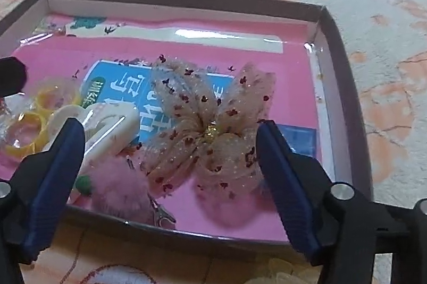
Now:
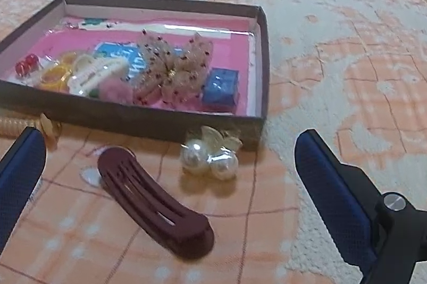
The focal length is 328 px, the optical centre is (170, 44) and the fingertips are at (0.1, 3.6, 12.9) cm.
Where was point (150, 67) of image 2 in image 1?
[175, 123]
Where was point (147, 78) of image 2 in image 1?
[171, 146]
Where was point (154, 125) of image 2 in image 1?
[187, 243]
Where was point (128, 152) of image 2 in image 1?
out of view
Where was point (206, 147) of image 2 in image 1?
out of view
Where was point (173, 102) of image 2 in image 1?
[215, 193]
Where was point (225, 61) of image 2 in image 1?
[283, 95]
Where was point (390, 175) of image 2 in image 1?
out of view
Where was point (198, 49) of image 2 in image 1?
[252, 92]
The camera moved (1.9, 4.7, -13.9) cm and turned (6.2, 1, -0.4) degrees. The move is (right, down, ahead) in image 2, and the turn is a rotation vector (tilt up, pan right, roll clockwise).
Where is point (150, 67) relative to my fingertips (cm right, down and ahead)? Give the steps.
Match in image 1: (175, 123)
Lens distortion: small
Without the rotation = (175, 123) rotated by (-6.2, -1, 0.4) degrees = (169, 162)
Parallax in y = 162 - 67 = 95 px
Pixels from centre = 162 - 44 = 118 px
Depth = (focal length * move down - pixels from centre * move ahead) / parallax = (328 * 4.7 - 118 * (-13.9)) / 95 = (1541.6 - (-1640.2)) / 95 = 3181.8 / 95 = 33.5 cm
Right of the camera = (x - centre x) * depth / focal length = (150 - 170) * 33.5 / 328 = -2.0 cm
Down from the camera = (y - centre y) * depth / focal length = (67 - 44) * 33.5 / 328 = 2.3 cm
Offset = (right, down, depth) - fingertips = (-2.0, 2.3, 33.5) - (0.1, 3.6, 12.9) = (-2.1, -1.3, 20.6) cm
Between the fingers? no
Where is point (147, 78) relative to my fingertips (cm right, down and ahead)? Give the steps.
Match in image 1: (171, 146)
Lens distortion: small
Without the rotation = (171, 146) rotated by (-6.2, -1, 0.4) degrees = (164, 186)
Parallax in y = 186 - 78 = 108 px
Pixels from centre = 186 - 44 = 142 px
Depth = (focal length * move down - pixels from centre * move ahead) / parallax = (328 * 4.7 - 142 * (-13.9)) / 108 = (1541.6 - (-1973.8)) / 108 = 3515.4 / 108 = 32.6 cm
Right of the camera = (x - centre x) * depth / focal length = (147 - 170) * 32.6 / 328 = -2.3 cm
Down from the camera = (y - centre y) * depth / focal length = (78 - 44) * 32.6 / 328 = 3.4 cm
Offset = (right, down, depth) - fingertips = (-2.3, 3.4, 32.6) - (0.1, 3.6, 12.9) = (-2.4, -0.2, 19.7) cm
Between the fingers? no
